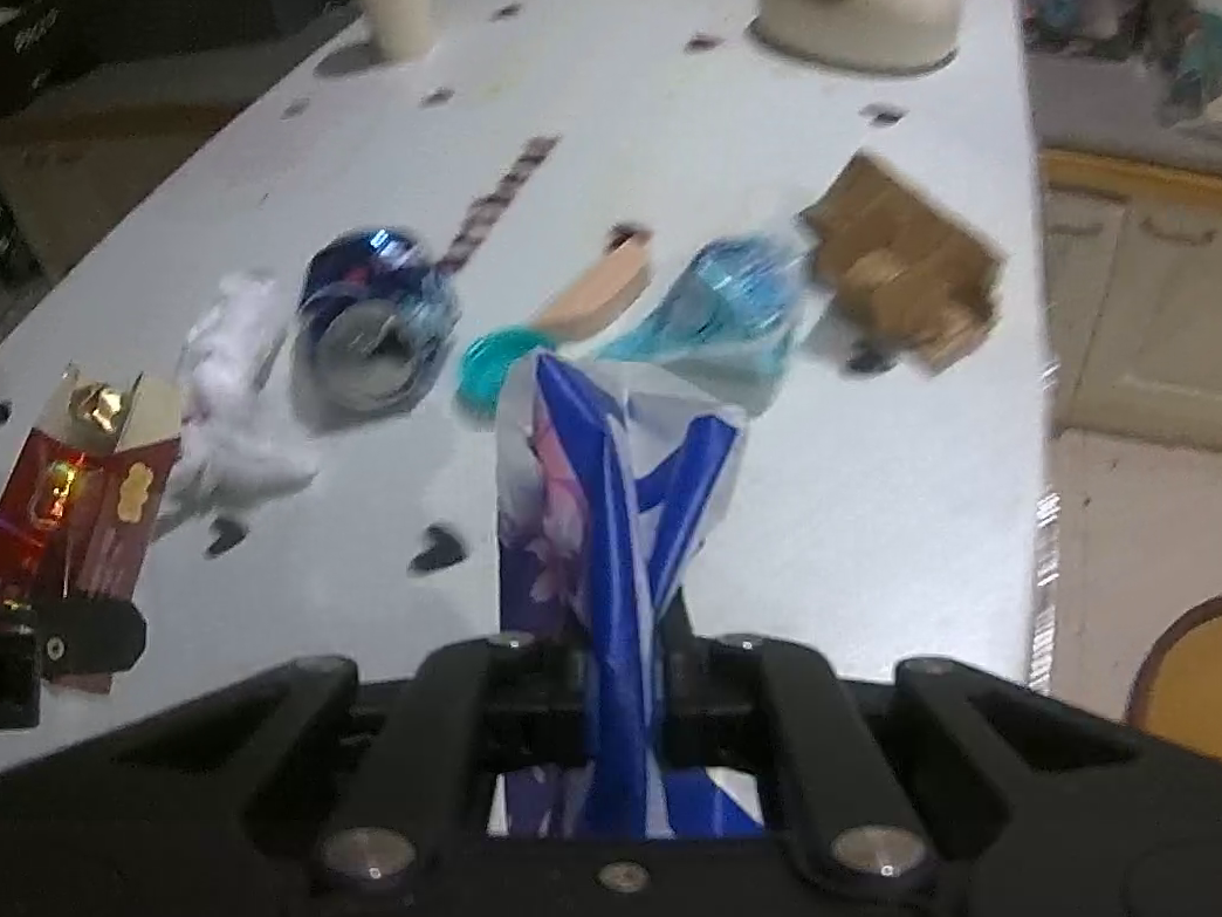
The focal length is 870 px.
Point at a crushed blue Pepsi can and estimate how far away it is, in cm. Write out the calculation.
Position in the image: (375, 301)
Edges: (300, 321), (455, 321)
Apparent size = 455 - 300 = 155 px
True size ≈ 8.2 cm
Distance = focal length × true size / apparent size = 870 × 8.2 / 155 = 46.0 cm
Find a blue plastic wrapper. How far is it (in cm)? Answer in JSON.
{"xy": [615, 465], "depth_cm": 12.3}
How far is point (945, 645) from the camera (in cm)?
30.9
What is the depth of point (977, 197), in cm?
50.9
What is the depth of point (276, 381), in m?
0.468
